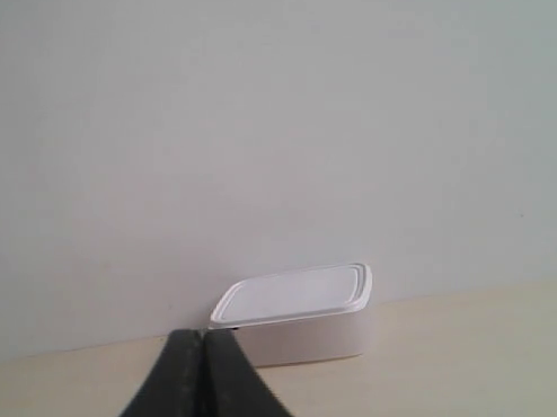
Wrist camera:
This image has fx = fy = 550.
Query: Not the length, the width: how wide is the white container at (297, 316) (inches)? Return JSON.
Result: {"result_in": 7}
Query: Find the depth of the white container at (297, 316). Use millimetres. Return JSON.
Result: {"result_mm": 630}
